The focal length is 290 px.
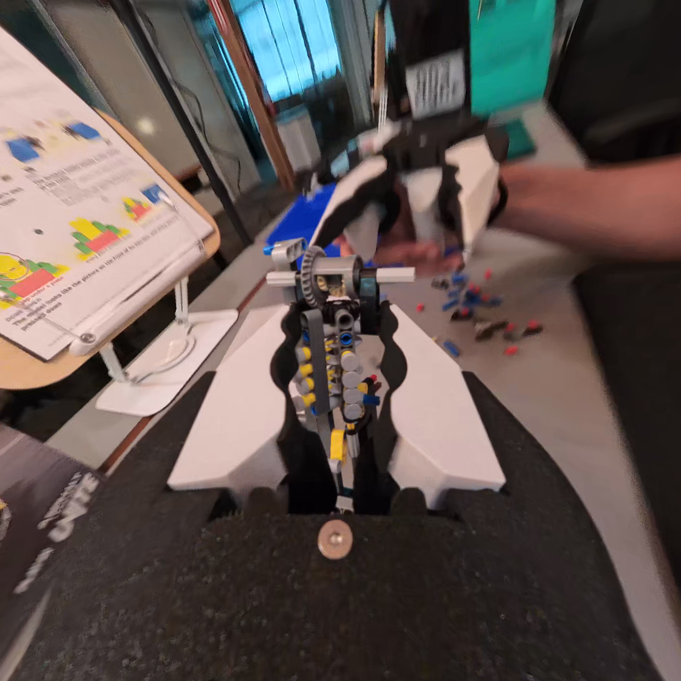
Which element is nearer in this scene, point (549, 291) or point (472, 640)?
point (472, 640)

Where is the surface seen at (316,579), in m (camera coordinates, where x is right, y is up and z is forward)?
(-0.004, -0.038, 0.045)

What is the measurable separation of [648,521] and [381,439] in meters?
0.222

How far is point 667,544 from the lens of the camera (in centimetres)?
16.2

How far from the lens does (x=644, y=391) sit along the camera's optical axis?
0.212 m

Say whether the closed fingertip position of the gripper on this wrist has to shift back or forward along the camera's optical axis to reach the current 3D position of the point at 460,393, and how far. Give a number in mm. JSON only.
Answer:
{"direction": "back", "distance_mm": 67}

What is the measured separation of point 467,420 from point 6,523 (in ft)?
1.254

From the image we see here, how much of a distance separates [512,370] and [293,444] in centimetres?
27.1

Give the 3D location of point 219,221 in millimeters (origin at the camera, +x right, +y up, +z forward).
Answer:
(-1777, 1746, 4191)

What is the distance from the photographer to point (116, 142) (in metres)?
0.393

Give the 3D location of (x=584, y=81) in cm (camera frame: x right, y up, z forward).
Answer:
(77.4, 82.1, 90.6)

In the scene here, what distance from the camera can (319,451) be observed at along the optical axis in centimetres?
12.3

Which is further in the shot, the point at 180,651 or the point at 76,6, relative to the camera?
the point at 76,6

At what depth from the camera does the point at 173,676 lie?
3.6 centimetres

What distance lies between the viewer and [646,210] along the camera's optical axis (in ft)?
0.856

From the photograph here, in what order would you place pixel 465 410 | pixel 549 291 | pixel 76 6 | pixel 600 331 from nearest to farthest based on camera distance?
pixel 465 410 → pixel 600 331 → pixel 549 291 → pixel 76 6

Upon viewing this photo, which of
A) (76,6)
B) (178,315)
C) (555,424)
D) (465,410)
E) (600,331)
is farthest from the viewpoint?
(76,6)

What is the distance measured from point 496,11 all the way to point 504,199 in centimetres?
104.1

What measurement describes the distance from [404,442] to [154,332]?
239.8 centimetres

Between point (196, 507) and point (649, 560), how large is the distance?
24.9cm

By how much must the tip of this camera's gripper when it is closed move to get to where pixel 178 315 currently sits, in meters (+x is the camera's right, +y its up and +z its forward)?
(-0.298, 0.031, 0.374)

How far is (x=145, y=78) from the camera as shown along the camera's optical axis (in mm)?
3702

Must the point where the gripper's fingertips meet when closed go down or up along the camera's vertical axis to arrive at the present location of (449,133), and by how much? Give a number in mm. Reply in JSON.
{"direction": "up", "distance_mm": 129}

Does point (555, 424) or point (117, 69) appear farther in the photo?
point (117, 69)

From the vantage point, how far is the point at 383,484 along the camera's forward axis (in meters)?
0.150

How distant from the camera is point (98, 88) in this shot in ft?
10.609

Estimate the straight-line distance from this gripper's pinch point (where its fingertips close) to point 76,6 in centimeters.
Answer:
540.1
